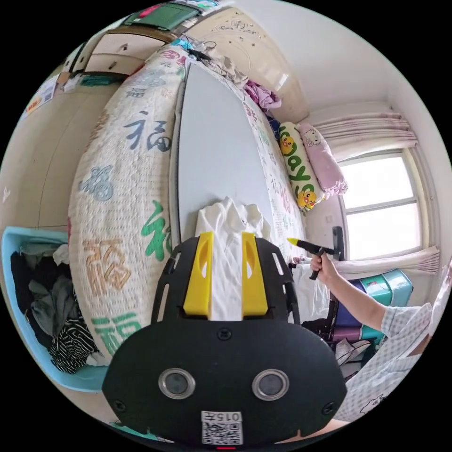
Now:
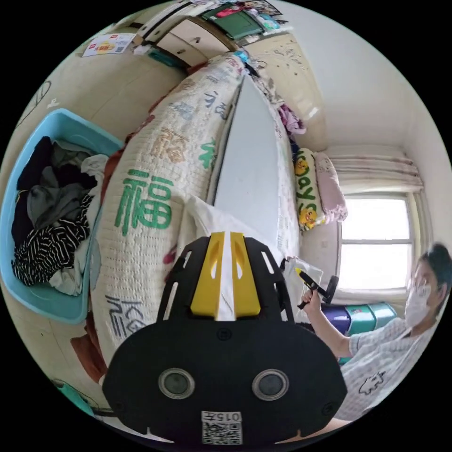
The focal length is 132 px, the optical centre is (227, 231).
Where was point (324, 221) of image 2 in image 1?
[325, 199]
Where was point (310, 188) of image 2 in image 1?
[303, 167]
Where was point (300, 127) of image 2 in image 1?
[275, 100]
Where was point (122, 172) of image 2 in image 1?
[86, 317]
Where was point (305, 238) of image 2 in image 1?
[308, 217]
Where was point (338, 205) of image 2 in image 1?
[337, 181]
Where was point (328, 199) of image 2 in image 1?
[324, 176]
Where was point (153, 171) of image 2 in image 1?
[109, 312]
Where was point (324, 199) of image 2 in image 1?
[320, 176]
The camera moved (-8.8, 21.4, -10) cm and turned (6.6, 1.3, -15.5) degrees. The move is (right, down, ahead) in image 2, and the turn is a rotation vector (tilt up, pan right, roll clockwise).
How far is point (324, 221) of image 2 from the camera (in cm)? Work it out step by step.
In image 1: (325, 199)
Lens distortion: too large to triangulate
Depth by eye ≈ 152.7 cm
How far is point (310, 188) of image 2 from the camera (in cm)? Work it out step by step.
In image 1: (303, 167)
Lens distortion: too large to triangulate
Depth by eye ≈ 140.3 cm
